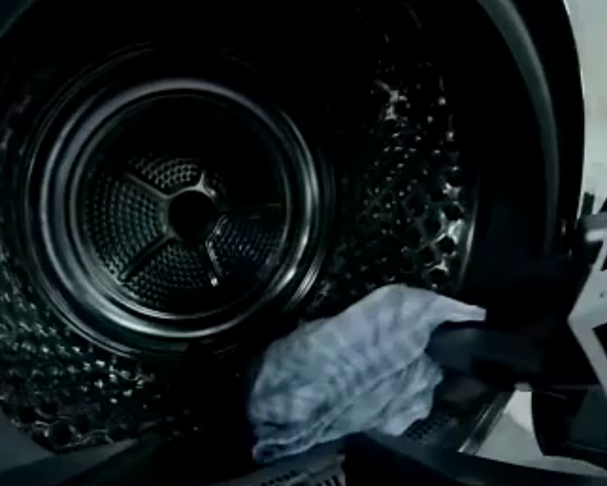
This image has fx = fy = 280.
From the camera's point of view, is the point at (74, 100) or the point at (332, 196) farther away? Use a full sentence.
For the point at (332, 196) versus the point at (74, 100), the deeper object is the point at (332, 196).
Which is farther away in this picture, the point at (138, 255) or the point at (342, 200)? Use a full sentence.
Of the point at (138, 255) and the point at (342, 200), the more distant from the viewpoint is the point at (342, 200).
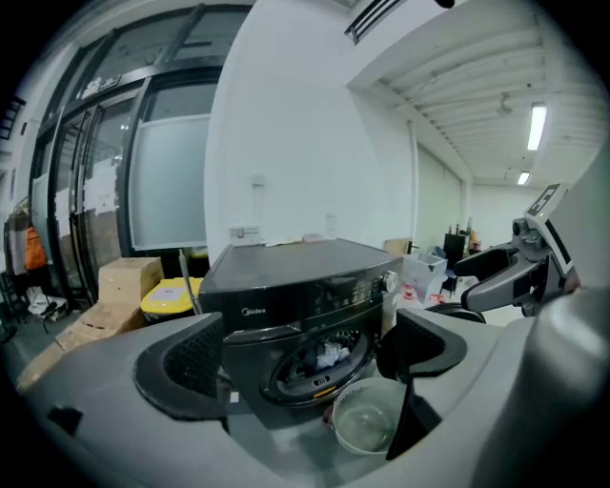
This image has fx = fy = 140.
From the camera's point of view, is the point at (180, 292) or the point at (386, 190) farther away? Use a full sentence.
For the point at (386, 190) versus the point at (180, 292), the deeper object is the point at (386, 190).
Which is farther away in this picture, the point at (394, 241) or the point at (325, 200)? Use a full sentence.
Of the point at (394, 241) and the point at (325, 200), the more distant from the viewpoint is the point at (394, 241).
